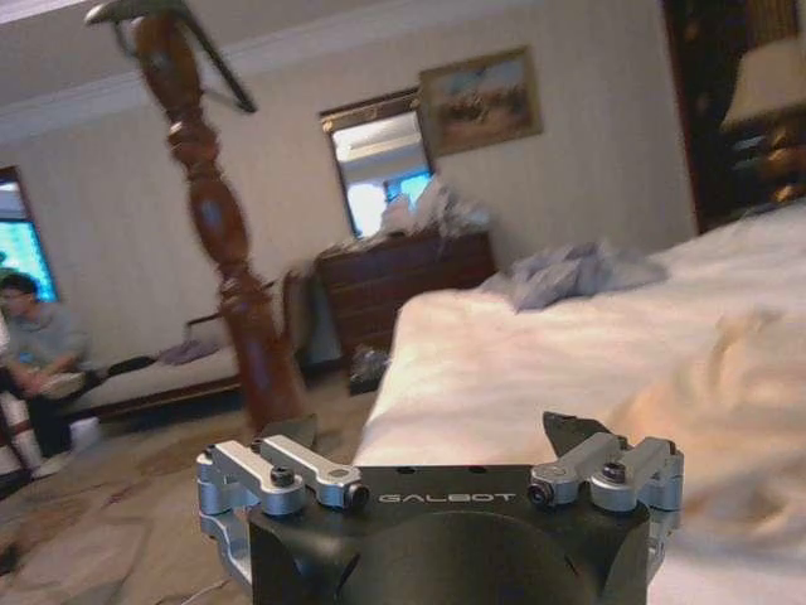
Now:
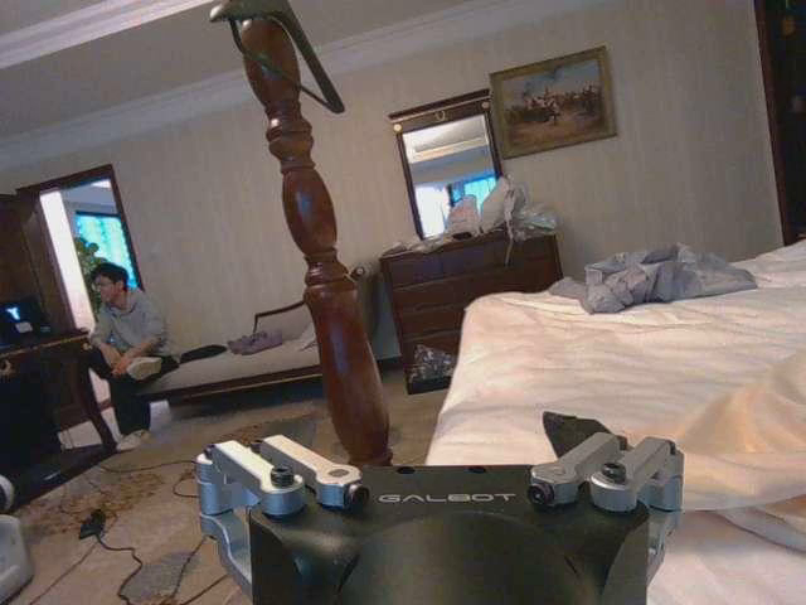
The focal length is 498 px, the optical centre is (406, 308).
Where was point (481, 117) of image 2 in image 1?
[412, 115]
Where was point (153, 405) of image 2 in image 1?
[75, 425]
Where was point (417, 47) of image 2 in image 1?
[344, 44]
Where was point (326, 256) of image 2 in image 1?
[239, 268]
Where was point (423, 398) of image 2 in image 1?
[363, 400]
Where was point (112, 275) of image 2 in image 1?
[23, 286]
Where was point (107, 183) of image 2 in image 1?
[12, 186]
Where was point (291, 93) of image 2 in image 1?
[191, 97]
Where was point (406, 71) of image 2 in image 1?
[333, 68]
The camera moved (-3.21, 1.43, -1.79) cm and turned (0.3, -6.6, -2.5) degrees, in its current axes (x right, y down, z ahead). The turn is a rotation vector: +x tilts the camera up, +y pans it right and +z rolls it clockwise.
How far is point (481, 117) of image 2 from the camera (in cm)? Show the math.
Same point in image 1: (412, 115)
Lens distortion: small
Without the rotation = (412, 115) rotated by (-0.3, 6.6, 2.5) degrees = (478, 118)
Parallax in x = 478 − 481 = -3 px, too small to triangulate
Depth ≈ 343.9 cm
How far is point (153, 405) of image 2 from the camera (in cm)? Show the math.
Same point in image 1: (75, 425)
Lens distortion: small
Without the rotation = (75, 425) rotated by (-0.3, 6.6, 2.5) degrees = (147, 408)
Parallax in x = 147 − 153 = -6 px, too small to triangulate
Depth ≈ 399.5 cm
